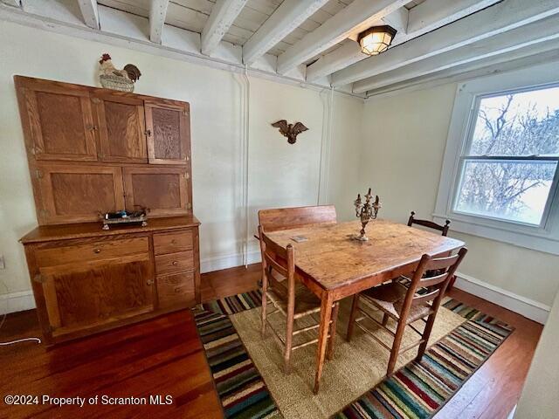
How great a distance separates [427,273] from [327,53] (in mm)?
2457

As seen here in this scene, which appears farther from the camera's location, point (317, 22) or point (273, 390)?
point (317, 22)

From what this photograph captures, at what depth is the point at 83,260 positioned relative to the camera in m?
1.59

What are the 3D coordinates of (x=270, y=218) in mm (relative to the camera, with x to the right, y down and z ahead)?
(-82, 82, 2016)

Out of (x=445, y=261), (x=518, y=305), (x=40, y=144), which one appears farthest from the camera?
(x=518, y=305)

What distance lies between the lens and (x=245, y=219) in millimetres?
2871

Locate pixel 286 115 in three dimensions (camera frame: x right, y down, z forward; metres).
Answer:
(0.08, -1.20, 2.88)

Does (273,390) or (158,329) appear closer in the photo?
(273,390)

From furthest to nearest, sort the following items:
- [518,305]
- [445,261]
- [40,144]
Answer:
[518,305] > [40,144] > [445,261]

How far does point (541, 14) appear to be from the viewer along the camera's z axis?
1389mm

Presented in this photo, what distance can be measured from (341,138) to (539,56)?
199cm

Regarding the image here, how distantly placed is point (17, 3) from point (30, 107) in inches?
27.9

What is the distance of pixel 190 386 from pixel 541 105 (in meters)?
3.56

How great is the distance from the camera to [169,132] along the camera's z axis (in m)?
2.03

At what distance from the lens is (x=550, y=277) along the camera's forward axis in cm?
201

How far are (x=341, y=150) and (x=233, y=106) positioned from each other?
5.85ft

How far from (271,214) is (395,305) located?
3.82 feet

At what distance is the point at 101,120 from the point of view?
5.76 feet

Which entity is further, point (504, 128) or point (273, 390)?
point (504, 128)

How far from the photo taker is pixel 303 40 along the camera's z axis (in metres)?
2.11

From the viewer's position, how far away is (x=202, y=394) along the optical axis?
1331 millimetres

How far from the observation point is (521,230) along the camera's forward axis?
212 cm

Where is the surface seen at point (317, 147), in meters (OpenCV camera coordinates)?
(0.54, -0.90, 3.22)
